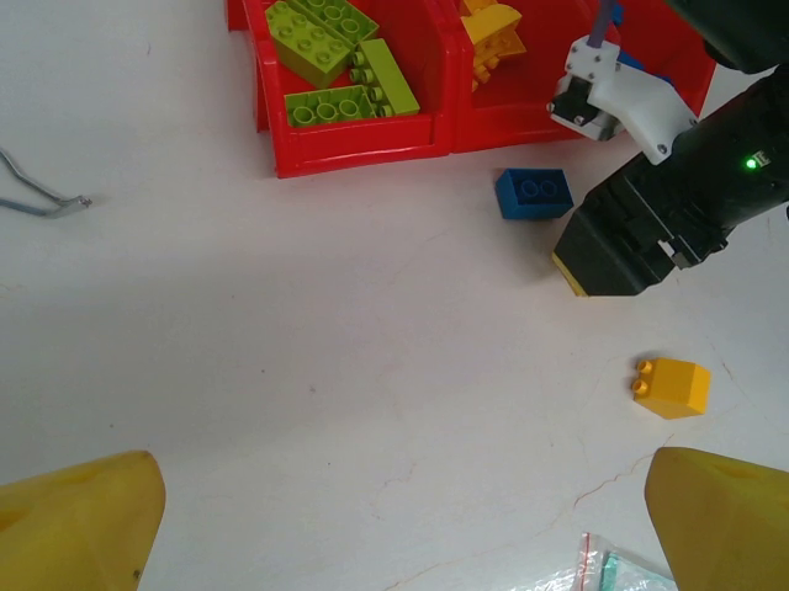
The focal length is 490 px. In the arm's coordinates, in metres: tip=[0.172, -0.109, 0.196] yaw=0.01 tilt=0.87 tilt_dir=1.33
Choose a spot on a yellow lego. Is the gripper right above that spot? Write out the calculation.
Yellow lego: pixel (672, 388)
Spot straight below the gripper: (306, 486)
Error right in the picture ~ 0.235 m
Error up in the picture ~ 0.060 m
Picture right, in the arm's axes = (cos(yaw), sin(yaw)) = (cos(0.01), sin(0.01)) = (1.000, 0.010)
Picture up, in the arm's axes = (-sin(yaw), cos(yaw)) = (-0.010, 1.000)
Move = error right * picture right + error up * picture up = 0.235 * (1.000, 0.010) + 0.060 * (-0.010, 1.000) = (0.234, 0.062) m
Goal = tip + move = (0.172, -0.109) + (0.234, 0.062) = (0.406, -0.047) m
Length of the move = sqrt(0.234**2 + 0.062**2) = 0.242 m
Lined up (within 0.02 m)? 0.242 >= 0.02, so no
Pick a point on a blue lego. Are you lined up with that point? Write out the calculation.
Blue lego: pixel (530, 193)
Spot straight below the gripper: (306, 486)
Error right in the picture ~ 0.147 m
Error up in the picture ~ 0.198 m
Picture right, in the arm's axes = (cos(yaw), sin(yaw)) = (cos(0.01), sin(0.01)) = (1.000, 0.010)
Picture up, in the arm's axes = (-sin(yaw), cos(yaw)) = (-0.010, 1.000)
Move = error right * picture right + error up * picture up = 0.147 * (1.000, 0.010) + 0.198 * (-0.010, 1.000) = (0.145, 0.199) m
Goal = tip + move = (0.172, -0.109) + (0.145, 0.199) = (0.317, 0.090) m
Length of the move = sqrt(0.145**2 + 0.199**2) = 0.246 m
Lined up (within 0.02 m)? 0.246 >= 0.02, so no
